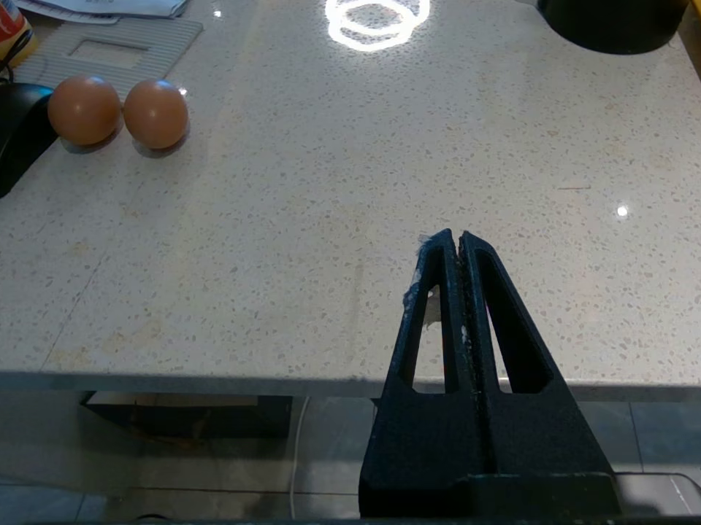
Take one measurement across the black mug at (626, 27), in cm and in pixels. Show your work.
True size ≈ 11.5 cm
Edges: (551, 27), (677, 27)
Size in the image = 677 - 551 = 126 px
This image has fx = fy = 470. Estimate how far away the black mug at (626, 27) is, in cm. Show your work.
Depth = focal length * true size / size in the image = 470 * 11.5 / 126 = 42.9 cm
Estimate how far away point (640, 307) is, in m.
0.306
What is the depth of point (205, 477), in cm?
105.4
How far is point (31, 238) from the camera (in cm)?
33.5
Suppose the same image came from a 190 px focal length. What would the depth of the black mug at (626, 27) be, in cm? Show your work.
Depth = focal length * true size / size in the image = 190 * 11.5 / 126 = 17.3 cm
